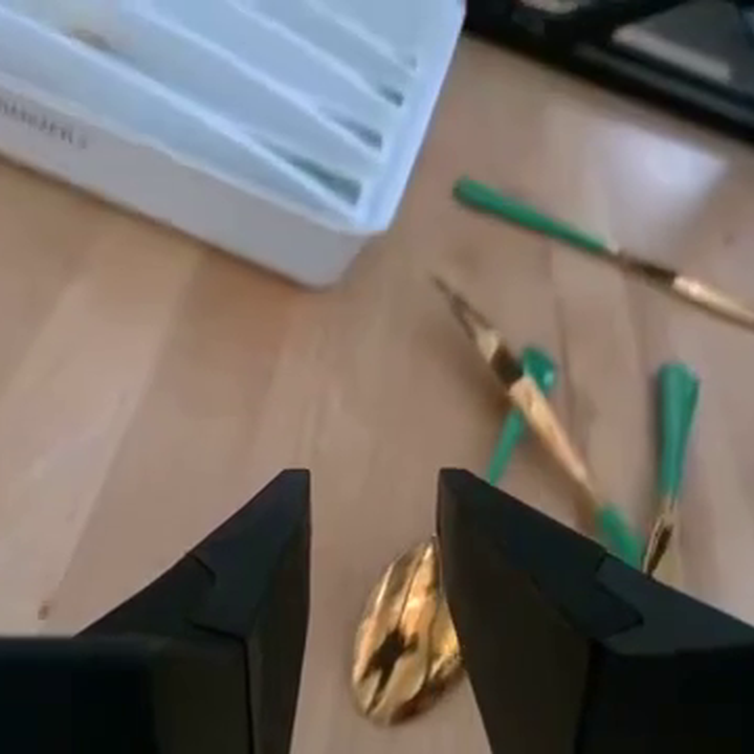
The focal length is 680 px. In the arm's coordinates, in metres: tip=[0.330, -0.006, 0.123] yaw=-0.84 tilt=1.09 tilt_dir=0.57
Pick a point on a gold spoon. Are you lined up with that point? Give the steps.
Gold spoon: pixel (401, 633)
Spot straight below the gripper: (222, 720)
Error right in the picture ~ 0.055 m
Error up in the picture ~ 0.029 m
Picture right, in the arm's axes = (cos(yaw), sin(yaw)) = (cos(-0.84), sin(-0.84)) = (0.667, -0.745)
Picture up, in the arm's axes = (-sin(yaw), cos(yaw)) = (0.745, 0.667)
Move = error right * picture right + error up * picture up = 0.055 * (0.667, -0.745) + 0.029 * (0.745, 0.667) = (0.058, -0.022) m
Target = tip + move = (0.330, -0.006) + (0.058, -0.022) = (0.388, -0.028) m
Distance to move = sqrt(0.058**2 + (-0.022)**2) = 0.062 m
Lined up (within 0.02 m)? 0.062 >= 0.02, so no
